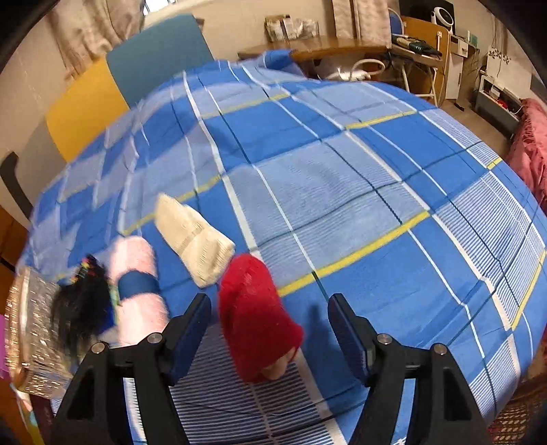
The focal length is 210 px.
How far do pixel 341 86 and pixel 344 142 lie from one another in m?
0.213

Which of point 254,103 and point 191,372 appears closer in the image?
point 191,372

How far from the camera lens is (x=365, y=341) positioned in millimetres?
72

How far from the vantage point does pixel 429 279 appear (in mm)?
133

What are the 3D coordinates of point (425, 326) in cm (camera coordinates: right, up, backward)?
(11.7, -6.5, -11.5)

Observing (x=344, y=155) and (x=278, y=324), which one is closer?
(x=278, y=324)

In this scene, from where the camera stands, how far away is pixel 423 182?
17.9cm

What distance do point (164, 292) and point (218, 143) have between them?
21.9cm

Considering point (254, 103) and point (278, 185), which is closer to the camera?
point (278, 185)

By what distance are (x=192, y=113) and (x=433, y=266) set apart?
1.365 ft

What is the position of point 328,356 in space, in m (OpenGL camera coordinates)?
(0.042, -0.082, -0.127)

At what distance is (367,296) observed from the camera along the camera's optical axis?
5.61 inches

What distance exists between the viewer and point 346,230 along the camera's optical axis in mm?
175

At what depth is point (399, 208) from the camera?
0.172 metres

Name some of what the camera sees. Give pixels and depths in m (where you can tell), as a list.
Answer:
- black-haired doll (85, 308)
- pink plush (137, 284): 0.163 m
- blue checked cloth (342, 178): 0.204 m

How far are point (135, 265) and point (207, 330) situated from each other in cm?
9.4

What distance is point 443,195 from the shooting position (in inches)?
6.50

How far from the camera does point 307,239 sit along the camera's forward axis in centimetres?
18.0
